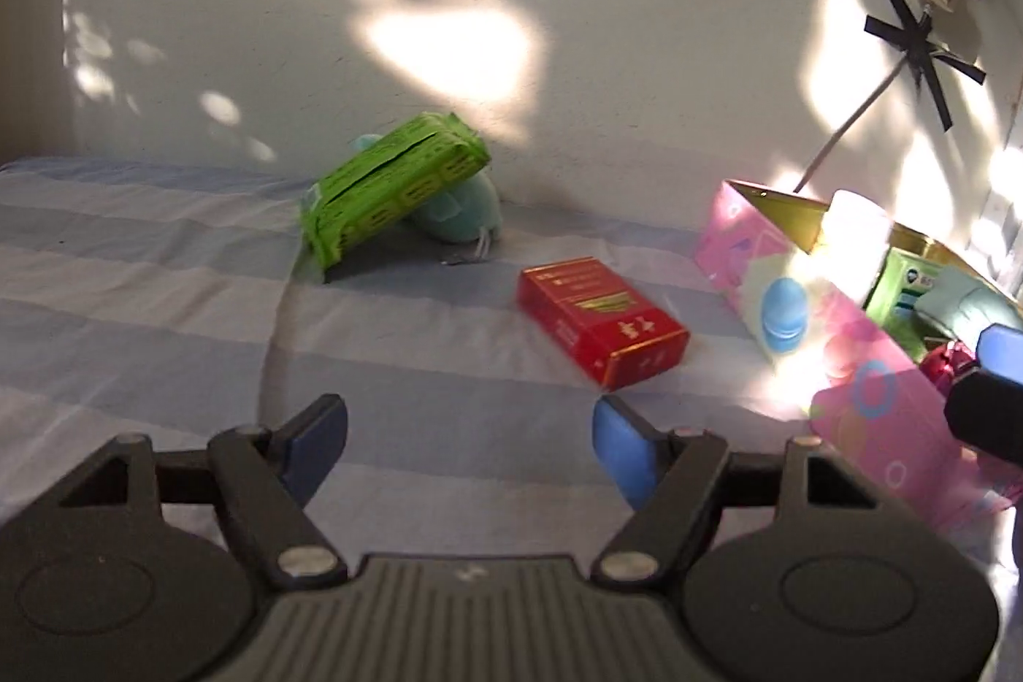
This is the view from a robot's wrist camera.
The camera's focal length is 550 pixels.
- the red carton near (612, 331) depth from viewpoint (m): 0.262
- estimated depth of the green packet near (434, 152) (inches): 12.0
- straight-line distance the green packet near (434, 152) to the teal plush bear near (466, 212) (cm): 5.2
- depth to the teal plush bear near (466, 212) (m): 0.343
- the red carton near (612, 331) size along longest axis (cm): 9.2
